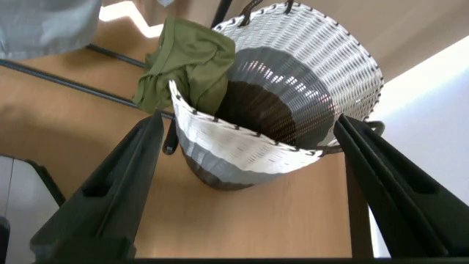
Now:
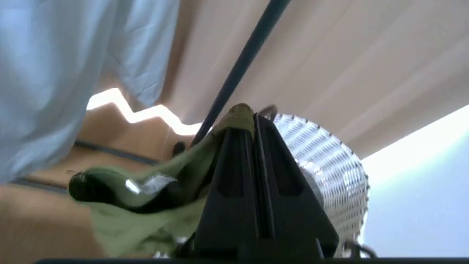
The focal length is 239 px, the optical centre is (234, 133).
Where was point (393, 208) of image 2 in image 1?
[405, 129]
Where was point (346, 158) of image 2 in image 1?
[363, 62]
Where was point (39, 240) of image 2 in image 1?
[67, 130]
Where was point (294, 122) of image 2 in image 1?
[310, 20]
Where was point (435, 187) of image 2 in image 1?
[454, 102]
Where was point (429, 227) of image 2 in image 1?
[440, 142]
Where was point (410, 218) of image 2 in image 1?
[422, 136]
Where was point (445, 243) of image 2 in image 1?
[455, 154]
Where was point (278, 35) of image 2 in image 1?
out of view
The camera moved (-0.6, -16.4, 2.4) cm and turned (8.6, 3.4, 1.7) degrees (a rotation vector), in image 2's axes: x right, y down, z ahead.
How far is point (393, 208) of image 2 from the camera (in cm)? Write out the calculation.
Match in image 1: (405, 129)
Lens distortion: small
Corrected for the turn = (405, 129) rotated by (-8.6, -3.4, -1.7) degrees = (386, 160)
Parallax in y = 160 − 208 = -48 px
Pixels from centre = 160 − 133 = 27 px
Depth = (focal length × move down − pixels from centre × move ahead) ÷ parallax = (239 × (-16.4) − 27 × 2.4) ÷ (-48) = (-3919.6 − 64.8) ÷ (-48) = -3984.4 ÷ (-48) = 83.0 cm
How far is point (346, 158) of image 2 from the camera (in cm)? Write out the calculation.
Match in image 1: (363, 62)
Lens distortion: small
Corrected for the turn = (363, 62) rotated by (-8.6, -3.4, -1.7) degrees = (340, 98)
Parallax in y = 98 − 158 = -60 px
Pixels from centre = 98 − 133 = -35 px
Depth = (focal length × move down − pixels from centre × move ahead) ÷ parallax = (239 × (-16.4) − (-35) × 2.4) ÷ (-60) = (-3919.6 − (-84)) ÷ (-60) = -3835.6 ÷ (-60) = 63.9 cm
